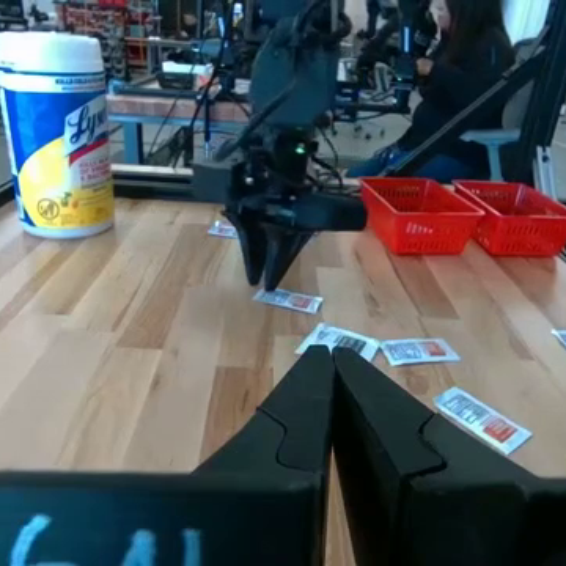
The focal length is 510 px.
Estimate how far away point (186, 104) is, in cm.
157.1
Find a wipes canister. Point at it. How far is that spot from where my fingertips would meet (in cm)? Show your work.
Where the fingertips would meet: at (339, 377), depth: about 11.0 cm
Wipes canister: at (47, 63), depth: about 50.1 cm
Ahead = object depth - fingertip depth = 50.1 - 11.0 = 39.1 cm
Right of the fingertips: about -25.2 cm
Down from the fingertips: about -24.2 cm
Distance = sqrt(ahead^2 + right^2 + down^2) = sqrt(39.1^2 + (-25.2)^2 + (-24.2)^2) = 52.4 cm
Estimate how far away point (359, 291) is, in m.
0.520
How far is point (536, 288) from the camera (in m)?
0.555
